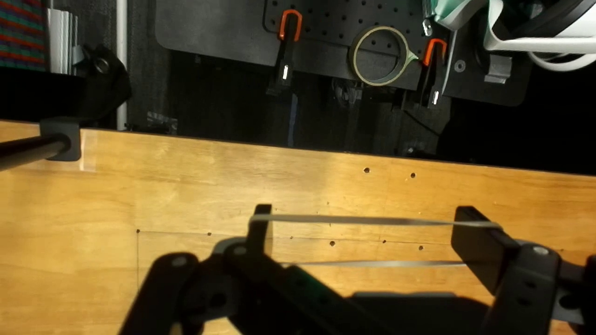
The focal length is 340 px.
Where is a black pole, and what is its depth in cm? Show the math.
Pixel: (37, 149)
Endpoints: (32, 137), (36, 161)
Span in the image = √((36 - 32)² + (161 - 137)²) = 24 px
Physical span ≈ 3.1 cm
Distance from the camera = focal length · physical span / span in the image = 340 · 3.1 / 24 = 43.9 cm
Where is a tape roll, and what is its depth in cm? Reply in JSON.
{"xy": [356, 58], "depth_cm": 52.4}
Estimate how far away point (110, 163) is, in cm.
49.2
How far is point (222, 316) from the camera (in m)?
0.115
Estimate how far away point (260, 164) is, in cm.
52.7
